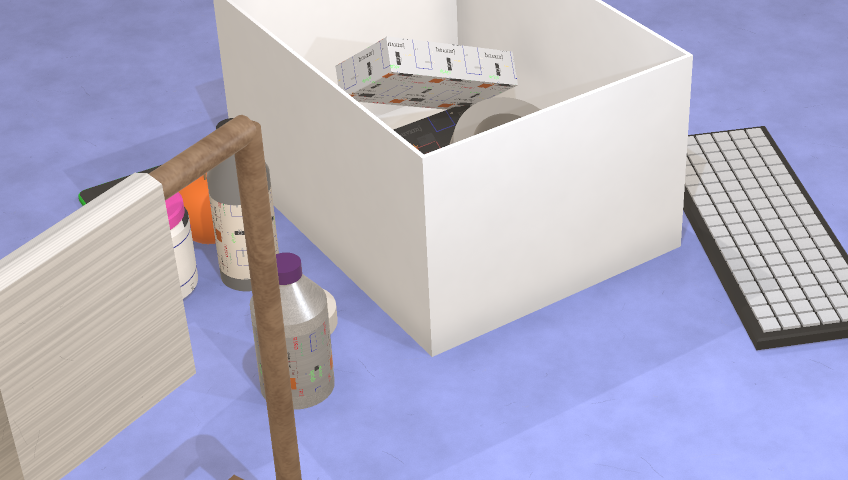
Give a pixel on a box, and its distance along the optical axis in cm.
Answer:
(426, 74), 163.2 cm

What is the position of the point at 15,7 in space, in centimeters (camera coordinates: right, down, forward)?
(-53.8, -30.6, 212.0)

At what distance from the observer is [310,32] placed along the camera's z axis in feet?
5.715

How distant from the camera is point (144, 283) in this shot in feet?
3.421

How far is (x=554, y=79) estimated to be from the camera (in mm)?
1713

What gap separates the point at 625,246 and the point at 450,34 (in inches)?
15.85

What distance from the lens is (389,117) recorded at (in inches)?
72.77

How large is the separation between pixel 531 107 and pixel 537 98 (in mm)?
107

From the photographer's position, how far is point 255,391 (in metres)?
1.471

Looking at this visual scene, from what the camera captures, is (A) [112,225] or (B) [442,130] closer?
(A) [112,225]

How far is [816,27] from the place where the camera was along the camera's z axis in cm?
198.8

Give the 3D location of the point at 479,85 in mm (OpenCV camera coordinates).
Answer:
(58, -162, 1692)

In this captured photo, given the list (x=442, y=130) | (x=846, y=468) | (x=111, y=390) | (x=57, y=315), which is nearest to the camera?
(x=57, y=315)

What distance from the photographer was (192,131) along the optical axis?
6.058ft

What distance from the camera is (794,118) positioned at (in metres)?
1.817

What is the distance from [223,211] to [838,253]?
60.1 centimetres

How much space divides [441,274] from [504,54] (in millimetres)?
350

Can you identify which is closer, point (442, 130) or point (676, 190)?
point (676, 190)
